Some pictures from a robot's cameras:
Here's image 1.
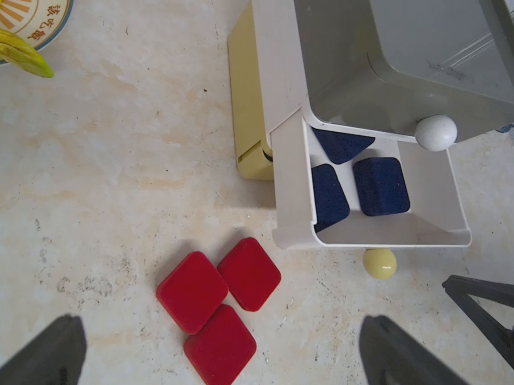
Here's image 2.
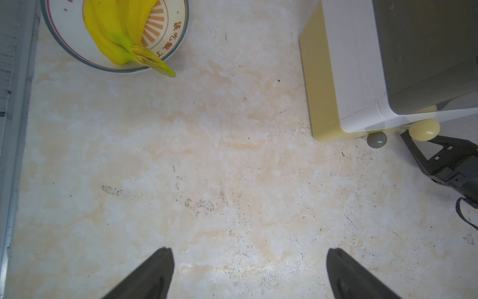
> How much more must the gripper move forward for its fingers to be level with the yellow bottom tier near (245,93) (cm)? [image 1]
about 29.0 centimeters
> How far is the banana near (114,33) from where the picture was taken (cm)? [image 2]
about 21.3 centimeters
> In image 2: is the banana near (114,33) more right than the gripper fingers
no
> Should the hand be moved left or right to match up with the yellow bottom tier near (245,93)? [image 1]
right
